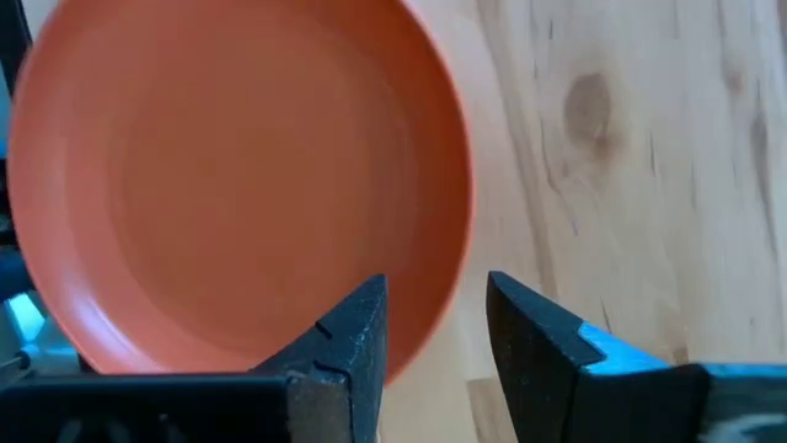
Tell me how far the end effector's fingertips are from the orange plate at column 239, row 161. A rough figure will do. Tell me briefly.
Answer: About 12 cm from the orange plate at column 239, row 161.
